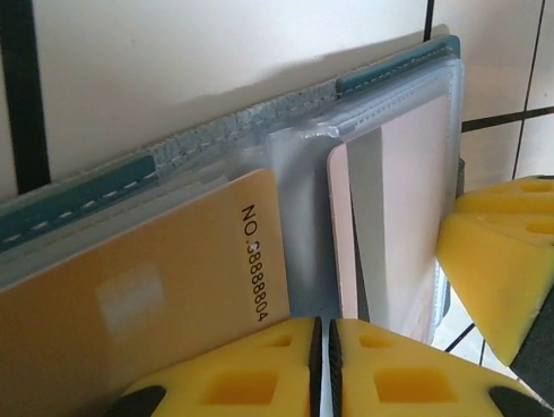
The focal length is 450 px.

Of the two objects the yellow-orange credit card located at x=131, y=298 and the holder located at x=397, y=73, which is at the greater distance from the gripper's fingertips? The holder
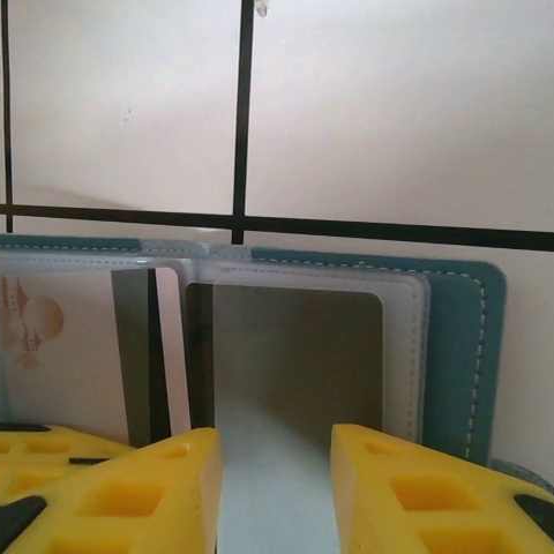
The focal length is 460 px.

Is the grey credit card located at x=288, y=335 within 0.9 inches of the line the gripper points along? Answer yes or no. Yes
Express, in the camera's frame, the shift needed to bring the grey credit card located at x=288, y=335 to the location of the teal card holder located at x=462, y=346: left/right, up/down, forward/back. Right 1.5 inches, then down 0.1 inches, then back 0.4 inches
